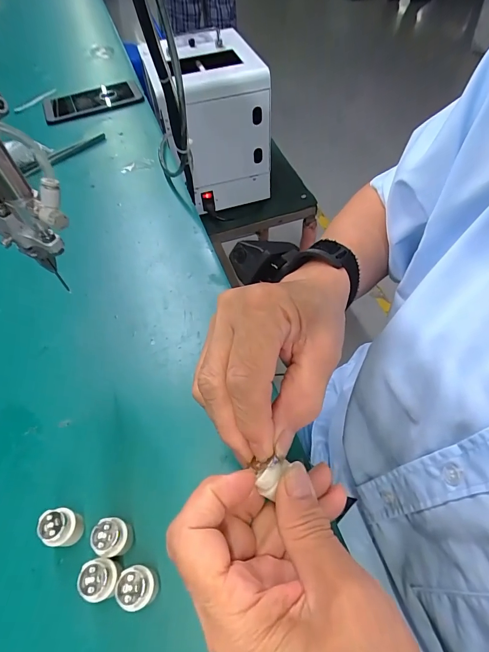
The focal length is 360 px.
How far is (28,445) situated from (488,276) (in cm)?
34.1

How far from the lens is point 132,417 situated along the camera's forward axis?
0.958ft

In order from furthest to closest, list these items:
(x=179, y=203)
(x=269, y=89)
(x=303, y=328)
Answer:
(x=269, y=89) → (x=179, y=203) → (x=303, y=328)

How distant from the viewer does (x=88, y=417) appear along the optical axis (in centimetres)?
29.2

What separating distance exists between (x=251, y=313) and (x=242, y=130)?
0.71 metres

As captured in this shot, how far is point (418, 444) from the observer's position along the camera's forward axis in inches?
9.61

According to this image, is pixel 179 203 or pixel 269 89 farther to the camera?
pixel 269 89

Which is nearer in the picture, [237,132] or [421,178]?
[421,178]

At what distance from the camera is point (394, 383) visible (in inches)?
10.34

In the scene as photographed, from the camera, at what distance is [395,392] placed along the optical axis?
0.26 meters

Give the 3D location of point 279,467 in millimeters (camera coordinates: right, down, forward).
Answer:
(18, 72, 182)

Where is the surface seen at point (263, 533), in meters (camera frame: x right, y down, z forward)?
(0.010, 0.107, 0.183)

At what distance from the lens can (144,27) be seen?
262mm

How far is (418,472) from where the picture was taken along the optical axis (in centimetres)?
24.5

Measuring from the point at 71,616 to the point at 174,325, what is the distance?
0.22 m

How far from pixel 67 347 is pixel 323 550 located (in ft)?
0.91

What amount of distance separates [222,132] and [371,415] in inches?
27.15

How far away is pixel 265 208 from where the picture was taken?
0.84m

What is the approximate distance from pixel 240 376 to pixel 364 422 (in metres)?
0.18

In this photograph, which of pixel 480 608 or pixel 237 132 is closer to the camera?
pixel 480 608

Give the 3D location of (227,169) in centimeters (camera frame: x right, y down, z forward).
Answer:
(-4.2, -37.8, 86.1)

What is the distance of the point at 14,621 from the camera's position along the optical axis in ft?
0.70

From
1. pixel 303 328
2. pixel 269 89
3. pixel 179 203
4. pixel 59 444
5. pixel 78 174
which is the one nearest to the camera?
pixel 303 328
